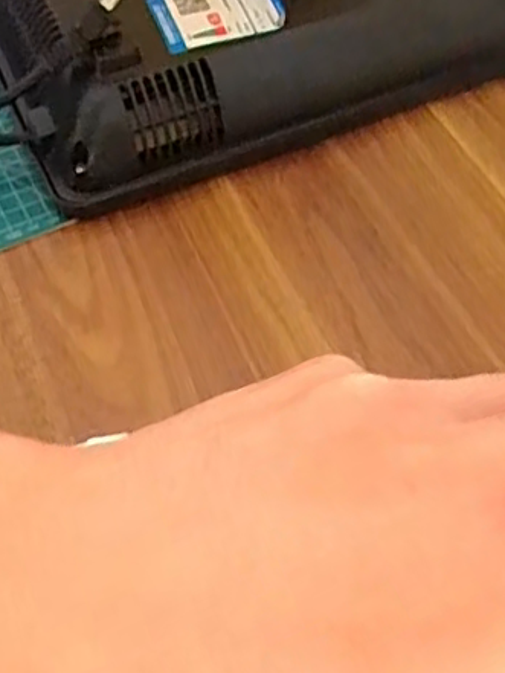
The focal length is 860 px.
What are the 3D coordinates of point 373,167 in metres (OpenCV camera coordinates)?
(0.063, -0.089, 0.447)

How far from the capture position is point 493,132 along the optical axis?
0.46 metres

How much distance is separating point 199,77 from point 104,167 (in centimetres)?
6.5

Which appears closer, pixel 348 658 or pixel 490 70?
pixel 348 658

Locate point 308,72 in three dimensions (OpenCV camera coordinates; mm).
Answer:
(29, -137, 436)

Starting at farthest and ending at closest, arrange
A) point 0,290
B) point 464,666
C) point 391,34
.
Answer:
point 391,34 > point 0,290 > point 464,666

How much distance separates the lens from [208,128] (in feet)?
1.41

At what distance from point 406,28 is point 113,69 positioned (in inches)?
6.62

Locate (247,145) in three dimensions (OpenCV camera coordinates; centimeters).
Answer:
(-0.2, -9.9, 43.9)

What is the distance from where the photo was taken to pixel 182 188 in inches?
16.83

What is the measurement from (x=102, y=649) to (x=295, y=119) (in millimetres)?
344

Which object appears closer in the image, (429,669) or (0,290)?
(429,669)

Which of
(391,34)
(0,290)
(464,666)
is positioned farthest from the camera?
(391,34)

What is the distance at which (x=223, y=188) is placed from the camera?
0.43 metres

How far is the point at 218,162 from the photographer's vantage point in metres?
0.43

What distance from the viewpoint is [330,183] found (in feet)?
1.44

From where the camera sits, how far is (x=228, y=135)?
43.5 centimetres

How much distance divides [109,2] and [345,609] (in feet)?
1.09

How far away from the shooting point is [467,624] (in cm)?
12.2

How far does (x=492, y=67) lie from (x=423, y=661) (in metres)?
0.43

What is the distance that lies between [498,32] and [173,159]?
209mm

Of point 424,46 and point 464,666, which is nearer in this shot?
point 464,666

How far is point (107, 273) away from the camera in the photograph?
1.332 feet
